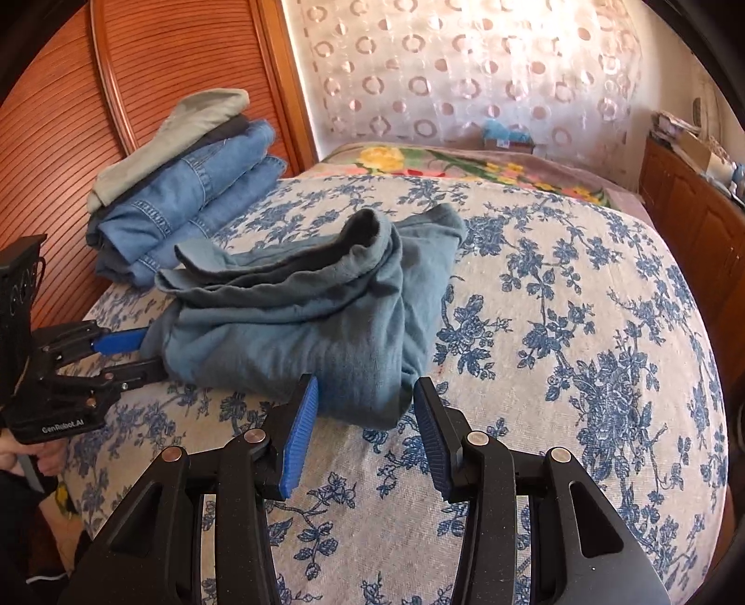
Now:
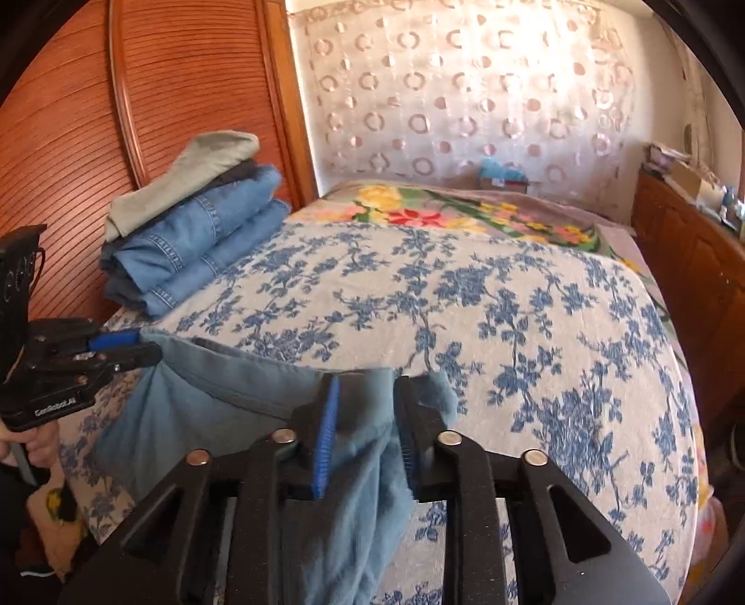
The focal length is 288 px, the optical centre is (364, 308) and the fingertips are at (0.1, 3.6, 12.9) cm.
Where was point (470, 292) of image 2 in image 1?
[489, 242]
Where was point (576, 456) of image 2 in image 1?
[616, 429]
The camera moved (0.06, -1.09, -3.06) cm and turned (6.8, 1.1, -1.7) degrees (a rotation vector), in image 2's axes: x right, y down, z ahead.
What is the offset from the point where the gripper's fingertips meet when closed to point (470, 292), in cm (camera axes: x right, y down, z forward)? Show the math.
Same point in image 1: (489, 242)
Lens distortion: too large to triangulate
Estimated depth ≈ 25.3 cm
Right of the camera ≈ 9.8 cm
Down from the camera ≈ -1.5 cm
From the fingertips = (right, down, depth) - fingertips = (9.8, -1.5, 25.3) - (0.1, 3.6, 12.9) = (9.7, -5.1, 12.4) cm
Between the fingers? no
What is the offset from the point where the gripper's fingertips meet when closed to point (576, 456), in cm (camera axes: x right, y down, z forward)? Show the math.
Same point in image 1: (616, 429)
Lens distortion: too large to triangulate
Estimated depth ≈ 12.3 cm
Right of the camera ≈ 13.0 cm
Down from the camera ≈ 9.1 cm
From the fingertips = (right, down, depth) - fingertips = (13.0, 9.1, 12.3) - (0.1, 3.6, 12.9) = (12.9, 5.5, -0.6) cm
Between the fingers? no
